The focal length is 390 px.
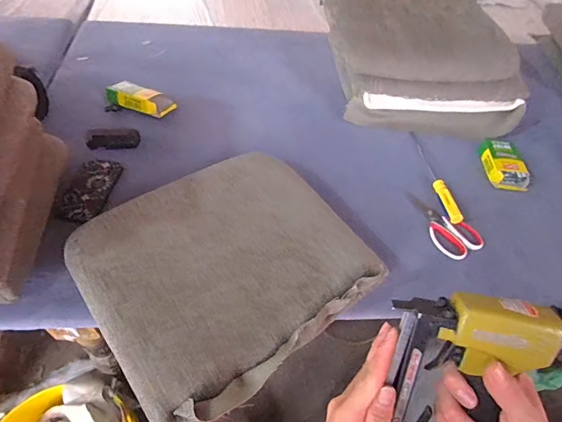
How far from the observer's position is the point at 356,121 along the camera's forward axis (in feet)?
3.166

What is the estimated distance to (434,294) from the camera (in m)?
0.711

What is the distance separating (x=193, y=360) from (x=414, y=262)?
449 millimetres

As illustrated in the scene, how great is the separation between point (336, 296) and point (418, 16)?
0.794 m

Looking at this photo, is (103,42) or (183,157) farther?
(103,42)

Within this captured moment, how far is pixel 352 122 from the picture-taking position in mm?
966

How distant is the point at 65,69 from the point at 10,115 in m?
0.465

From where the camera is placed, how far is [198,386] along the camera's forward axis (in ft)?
1.664

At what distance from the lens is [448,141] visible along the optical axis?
38.10 inches

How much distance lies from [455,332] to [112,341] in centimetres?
45.6

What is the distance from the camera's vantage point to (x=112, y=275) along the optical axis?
590 millimetres

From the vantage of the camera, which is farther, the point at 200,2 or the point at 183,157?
the point at 200,2

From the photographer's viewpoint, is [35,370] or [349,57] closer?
[349,57]

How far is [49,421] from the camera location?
3.018 ft

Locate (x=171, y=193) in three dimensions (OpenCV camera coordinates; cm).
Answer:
(-20.0, -3.0, 72.1)

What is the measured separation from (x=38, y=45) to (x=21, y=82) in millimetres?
499

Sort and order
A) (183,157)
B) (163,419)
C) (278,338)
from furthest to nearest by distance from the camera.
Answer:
(183,157) → (278,338) → (163,419)

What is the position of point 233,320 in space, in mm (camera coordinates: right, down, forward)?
(-70, 165, 572)

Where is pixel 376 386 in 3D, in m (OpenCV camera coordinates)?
(0.087, 0.160, 0.343)

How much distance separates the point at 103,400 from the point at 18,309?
0.386 metres

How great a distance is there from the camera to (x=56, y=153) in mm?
774

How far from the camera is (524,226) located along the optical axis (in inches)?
32.03

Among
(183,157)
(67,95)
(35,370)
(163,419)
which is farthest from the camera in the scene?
(35,370)
